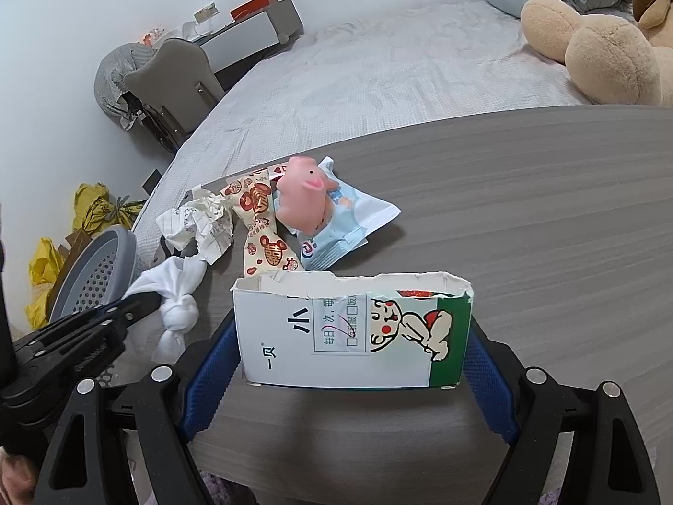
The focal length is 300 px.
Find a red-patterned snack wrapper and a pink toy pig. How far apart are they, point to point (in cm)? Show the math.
Red-patterned snack wrapper: at (249, 193), depth ≈ 23.1 cm
Pink toy pig: at (305, 208), depth ≈ 18.2 cm
Difference across the image ≈ 5.7 cm
Depth difference = 23.1 - 18.2 = 4.9 cm
Straight-line distance = √(difference across the image² + depth difference²) = √(5.7² + 4.9²) = 7.5 cm
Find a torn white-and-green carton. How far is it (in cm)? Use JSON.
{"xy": [308, 329], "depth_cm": 9.2}
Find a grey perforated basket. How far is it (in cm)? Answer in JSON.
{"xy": [108, 264], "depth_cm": 37.9}
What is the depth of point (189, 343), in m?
0.204
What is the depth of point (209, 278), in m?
0.244
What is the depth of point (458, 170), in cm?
22.3
